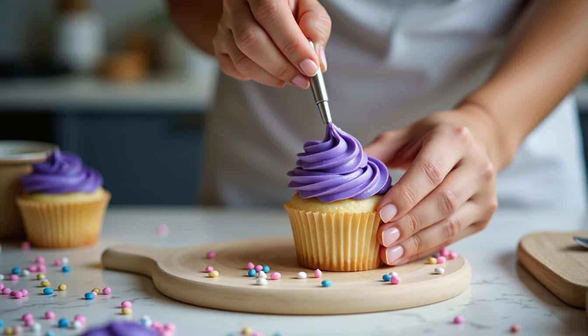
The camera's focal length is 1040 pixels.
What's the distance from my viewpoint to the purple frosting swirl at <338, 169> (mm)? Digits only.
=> 681
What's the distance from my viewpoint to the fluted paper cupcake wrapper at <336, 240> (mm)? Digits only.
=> 687
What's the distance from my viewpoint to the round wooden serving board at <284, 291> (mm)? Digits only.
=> 620
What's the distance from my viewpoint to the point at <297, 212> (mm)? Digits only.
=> 692
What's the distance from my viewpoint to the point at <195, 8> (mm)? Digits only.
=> 880
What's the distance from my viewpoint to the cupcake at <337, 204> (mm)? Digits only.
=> 687
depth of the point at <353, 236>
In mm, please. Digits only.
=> 685
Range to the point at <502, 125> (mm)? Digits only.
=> 757
